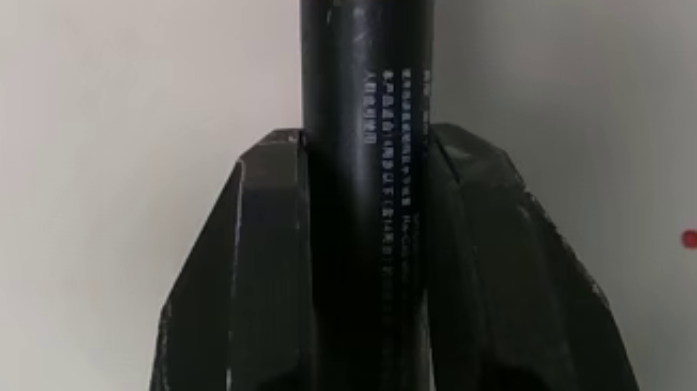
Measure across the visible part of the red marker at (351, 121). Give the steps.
Real size ≈ 1.6 cm
Edges: (304, 121), (426, 121)
Size in pixels = 426 − 304 = 122 px
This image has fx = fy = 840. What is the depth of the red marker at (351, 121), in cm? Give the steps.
Distance = focal length × real size ÷ size in pixels = 840 × 1.6 ÷ 122 = 11.0 cm
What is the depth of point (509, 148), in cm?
16.3
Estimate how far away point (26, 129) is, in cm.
15.6
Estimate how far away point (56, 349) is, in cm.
15.7
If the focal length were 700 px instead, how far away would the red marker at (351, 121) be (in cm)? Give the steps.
Distance = focal length × real size ÷ size in pixels = 700 × 1.6 ÷ 122 = 9.2 cm
